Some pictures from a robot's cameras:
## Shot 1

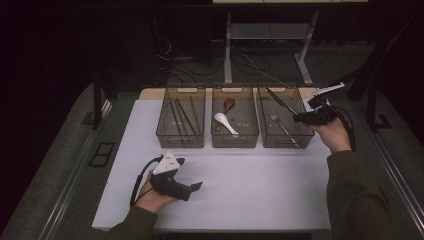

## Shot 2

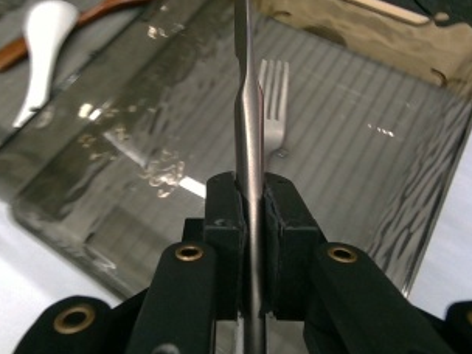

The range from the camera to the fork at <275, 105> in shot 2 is 9.9 inches.
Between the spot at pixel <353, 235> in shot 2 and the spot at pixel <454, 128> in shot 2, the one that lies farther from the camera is the spot at pixel <353, 235> in shot 2.
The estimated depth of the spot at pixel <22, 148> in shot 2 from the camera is 6.3 inches.
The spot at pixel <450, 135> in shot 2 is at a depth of 6.8 inches.
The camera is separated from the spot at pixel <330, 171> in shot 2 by 9.0 inches.
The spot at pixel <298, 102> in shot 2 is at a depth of 10.0 inches.
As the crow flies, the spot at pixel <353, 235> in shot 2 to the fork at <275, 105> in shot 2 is 4.2 inches.
